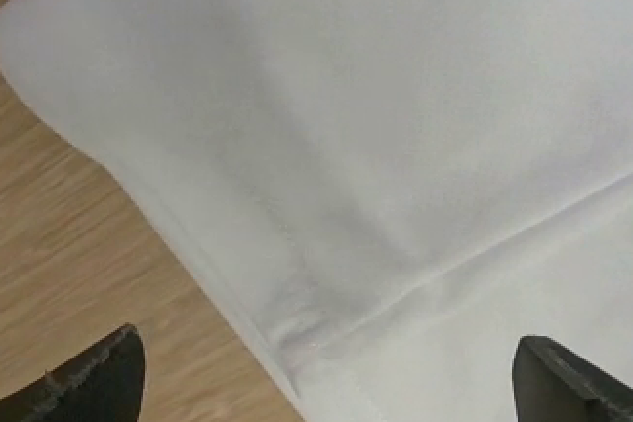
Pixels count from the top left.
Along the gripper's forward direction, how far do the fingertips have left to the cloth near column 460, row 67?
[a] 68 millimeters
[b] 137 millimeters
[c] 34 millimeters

[a] 68 millimeters

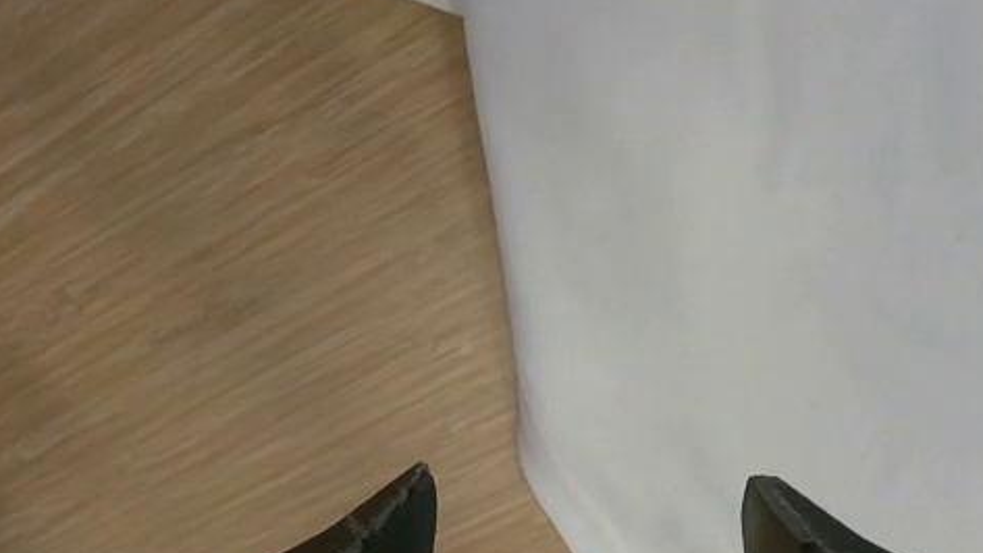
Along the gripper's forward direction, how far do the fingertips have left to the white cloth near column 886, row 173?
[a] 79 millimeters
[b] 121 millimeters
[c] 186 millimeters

[b] 121 millimeters

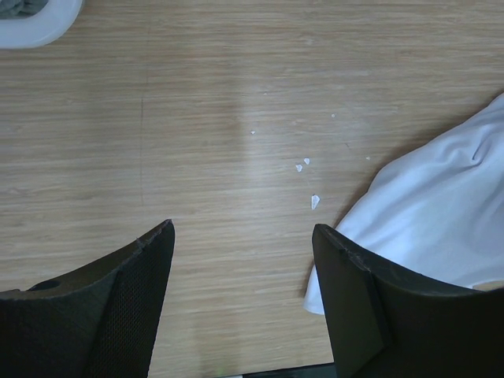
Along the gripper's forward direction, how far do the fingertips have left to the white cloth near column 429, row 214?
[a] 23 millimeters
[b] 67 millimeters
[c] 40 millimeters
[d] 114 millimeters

[d] 114 millimeters

